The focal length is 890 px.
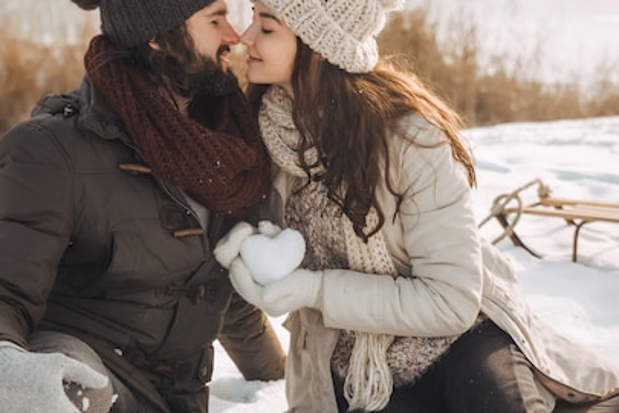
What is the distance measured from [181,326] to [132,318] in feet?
0.47

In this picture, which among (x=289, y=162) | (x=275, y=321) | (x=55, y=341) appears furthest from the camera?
(x=275, y=321)

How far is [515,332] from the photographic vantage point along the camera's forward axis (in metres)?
2.40

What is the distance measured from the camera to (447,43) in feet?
25.1

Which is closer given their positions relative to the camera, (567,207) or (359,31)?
(359,31)

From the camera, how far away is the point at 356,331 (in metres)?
2.38

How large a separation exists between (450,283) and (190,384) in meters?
0.75

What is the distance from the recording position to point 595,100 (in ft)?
25.6

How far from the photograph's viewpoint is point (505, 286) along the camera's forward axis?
2.51 meters

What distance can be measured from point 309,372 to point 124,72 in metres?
0.95

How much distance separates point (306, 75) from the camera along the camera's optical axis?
2.39 metres

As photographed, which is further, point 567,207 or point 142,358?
point 567,207

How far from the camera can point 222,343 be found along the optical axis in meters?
2.84

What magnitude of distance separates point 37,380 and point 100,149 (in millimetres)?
643

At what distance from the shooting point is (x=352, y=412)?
7.90ft

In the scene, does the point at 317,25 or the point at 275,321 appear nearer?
the point at 317,25

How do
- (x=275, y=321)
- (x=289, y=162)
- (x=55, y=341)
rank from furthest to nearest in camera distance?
1. (x=275, y=321)
2. (x=289, y=162)
3. (x=55, y=341)

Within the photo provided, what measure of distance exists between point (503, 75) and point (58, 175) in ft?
20.1

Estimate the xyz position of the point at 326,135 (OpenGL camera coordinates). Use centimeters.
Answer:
(4, 19, -234)

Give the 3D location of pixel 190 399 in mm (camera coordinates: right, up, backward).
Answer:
(-317, -516, -2396)

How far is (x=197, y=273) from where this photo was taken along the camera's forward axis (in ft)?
7.57

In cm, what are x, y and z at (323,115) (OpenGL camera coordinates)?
(4, 24, -236)

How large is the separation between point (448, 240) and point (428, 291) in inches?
5.5
